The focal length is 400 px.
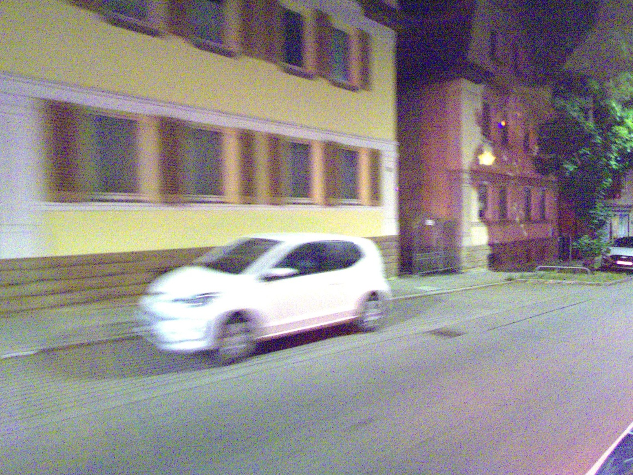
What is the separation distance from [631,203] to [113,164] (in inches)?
1321

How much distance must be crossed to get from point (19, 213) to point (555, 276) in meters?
14.6

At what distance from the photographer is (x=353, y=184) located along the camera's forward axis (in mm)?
11540

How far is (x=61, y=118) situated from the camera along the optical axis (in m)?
6.44

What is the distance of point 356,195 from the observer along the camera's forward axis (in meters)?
11.4

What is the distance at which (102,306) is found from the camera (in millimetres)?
6885

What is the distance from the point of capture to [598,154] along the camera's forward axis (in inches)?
559

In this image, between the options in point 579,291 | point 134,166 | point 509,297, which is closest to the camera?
point 134,166

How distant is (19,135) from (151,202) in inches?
84.9

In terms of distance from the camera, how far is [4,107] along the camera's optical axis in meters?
6.03

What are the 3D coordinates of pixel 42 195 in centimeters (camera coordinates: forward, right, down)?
(636, -431, -63)

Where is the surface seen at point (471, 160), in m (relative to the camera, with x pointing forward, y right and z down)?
(14.78, 5.69, -2.71)

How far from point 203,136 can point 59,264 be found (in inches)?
144

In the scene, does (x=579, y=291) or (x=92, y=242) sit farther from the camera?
(x=579, y=291)

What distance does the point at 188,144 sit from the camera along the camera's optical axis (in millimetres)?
8307

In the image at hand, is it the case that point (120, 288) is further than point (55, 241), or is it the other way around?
point (120, 288)

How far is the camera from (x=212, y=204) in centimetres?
822

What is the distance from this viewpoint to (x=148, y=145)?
7.49 meters

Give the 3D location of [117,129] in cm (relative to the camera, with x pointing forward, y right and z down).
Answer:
(745, -367, -192)

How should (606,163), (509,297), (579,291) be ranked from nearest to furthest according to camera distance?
(509,297) < (579,291) < (606,163)

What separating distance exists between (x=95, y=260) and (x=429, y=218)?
999cm

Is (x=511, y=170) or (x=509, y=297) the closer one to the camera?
(x=509, y=297)

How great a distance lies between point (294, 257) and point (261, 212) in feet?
8.99
